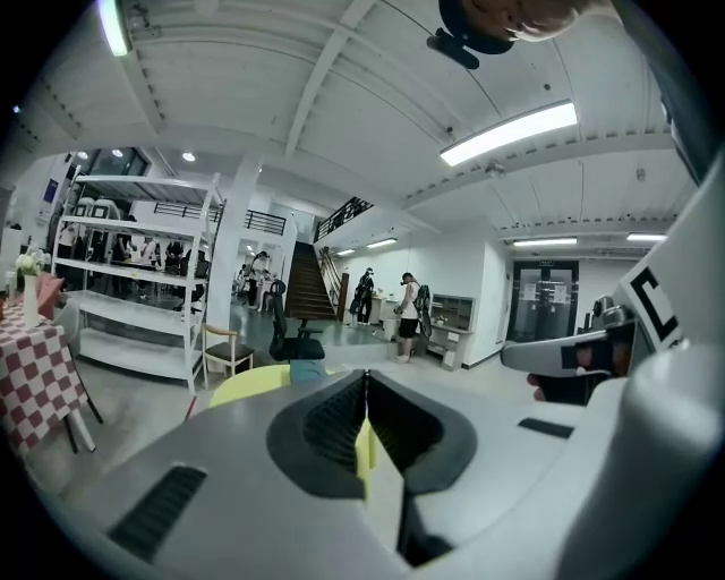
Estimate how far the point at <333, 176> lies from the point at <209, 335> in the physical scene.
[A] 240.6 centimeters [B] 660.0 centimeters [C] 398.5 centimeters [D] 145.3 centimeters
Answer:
[A] 240.6 centimeters
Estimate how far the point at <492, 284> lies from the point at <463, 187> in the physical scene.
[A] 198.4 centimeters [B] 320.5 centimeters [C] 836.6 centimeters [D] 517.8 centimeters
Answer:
[A] 198.4 centimeters
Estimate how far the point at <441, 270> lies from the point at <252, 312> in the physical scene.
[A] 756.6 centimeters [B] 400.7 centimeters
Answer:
[B] 400.7 centimeters
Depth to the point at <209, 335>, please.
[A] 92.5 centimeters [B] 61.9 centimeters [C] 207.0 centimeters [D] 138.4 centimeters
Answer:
[D] 138.4 centimeters
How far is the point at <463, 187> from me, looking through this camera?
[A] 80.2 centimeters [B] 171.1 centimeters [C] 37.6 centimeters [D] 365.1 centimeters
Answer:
[B] 171.1 centimeters
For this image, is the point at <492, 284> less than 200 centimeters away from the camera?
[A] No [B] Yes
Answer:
[A] No
